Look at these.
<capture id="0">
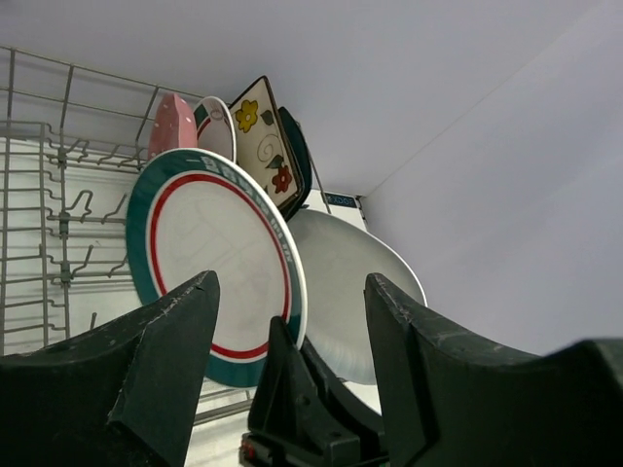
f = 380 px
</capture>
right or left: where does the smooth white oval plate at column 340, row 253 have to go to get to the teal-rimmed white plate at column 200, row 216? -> left
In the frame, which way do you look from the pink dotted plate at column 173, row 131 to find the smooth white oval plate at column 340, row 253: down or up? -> down
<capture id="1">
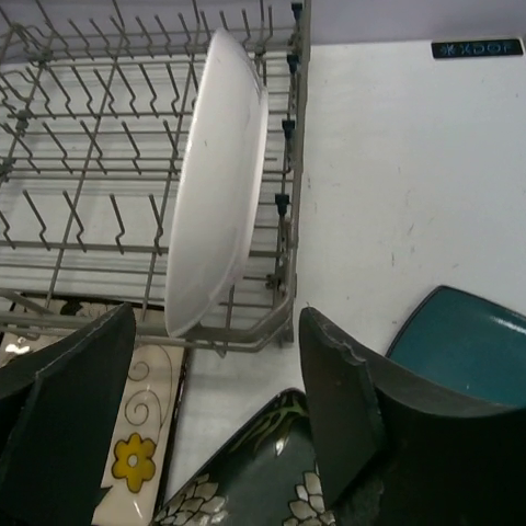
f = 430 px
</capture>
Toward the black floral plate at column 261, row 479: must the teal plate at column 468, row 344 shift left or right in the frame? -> left
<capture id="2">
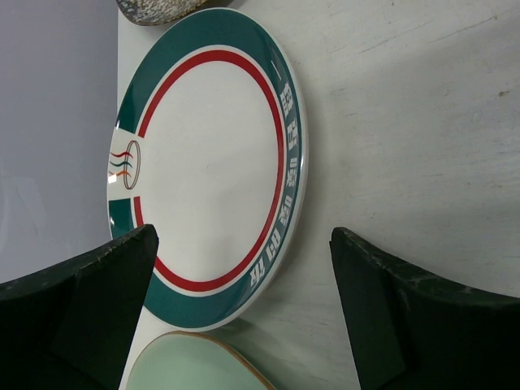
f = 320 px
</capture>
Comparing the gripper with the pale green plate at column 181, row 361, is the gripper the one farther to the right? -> yes
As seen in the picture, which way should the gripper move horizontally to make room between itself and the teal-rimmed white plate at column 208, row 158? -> right
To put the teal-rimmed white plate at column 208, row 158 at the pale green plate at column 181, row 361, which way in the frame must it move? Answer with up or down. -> down
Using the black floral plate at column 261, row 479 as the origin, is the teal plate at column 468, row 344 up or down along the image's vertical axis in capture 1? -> up
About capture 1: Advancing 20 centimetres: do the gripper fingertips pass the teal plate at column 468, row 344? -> yes
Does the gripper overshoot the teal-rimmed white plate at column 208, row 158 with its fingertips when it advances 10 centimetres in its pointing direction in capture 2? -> yes
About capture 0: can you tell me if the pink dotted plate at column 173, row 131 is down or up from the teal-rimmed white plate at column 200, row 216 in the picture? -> up
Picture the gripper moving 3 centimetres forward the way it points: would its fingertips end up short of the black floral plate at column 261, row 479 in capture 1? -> no
